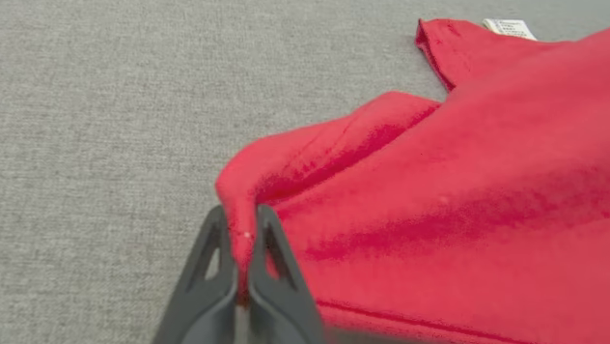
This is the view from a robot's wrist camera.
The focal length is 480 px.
**For this photo, is the spot at pixel (129, 15) or the spot at pixel (99, 299) closer to the camera?**
spot at pixel (99, 299)

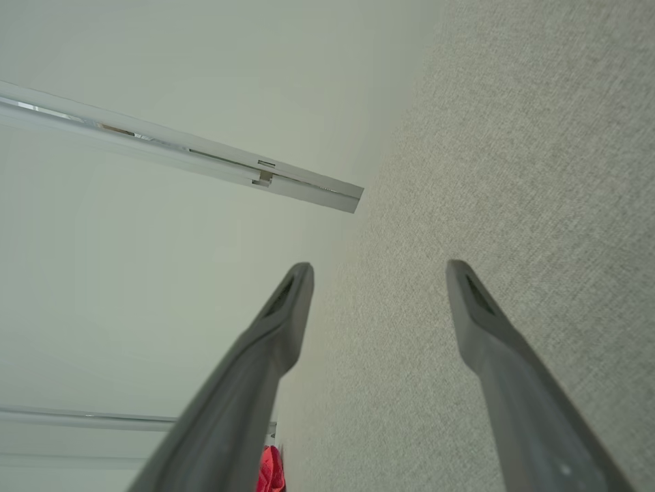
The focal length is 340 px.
**For this photo, is the spot at pixel (258, 163) or the spot at pixel (456, 227) closer to the camera?**
spot at pixel (456, 227)

